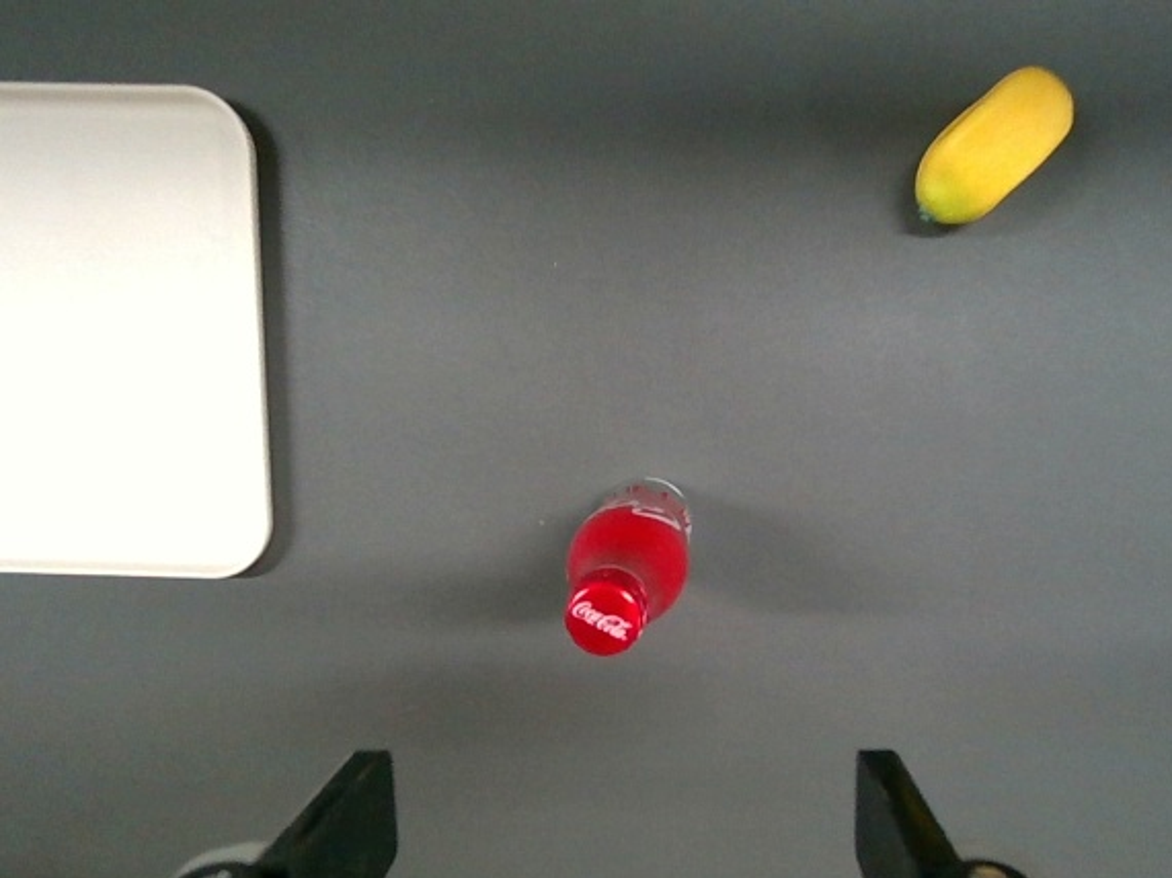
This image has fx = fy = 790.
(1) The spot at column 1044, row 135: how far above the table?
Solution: 4.6 cm.
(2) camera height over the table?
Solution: 44.3 cm.
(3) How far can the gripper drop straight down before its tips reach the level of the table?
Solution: 29.7 cm.
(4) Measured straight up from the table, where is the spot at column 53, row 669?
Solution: 0.0 cm.
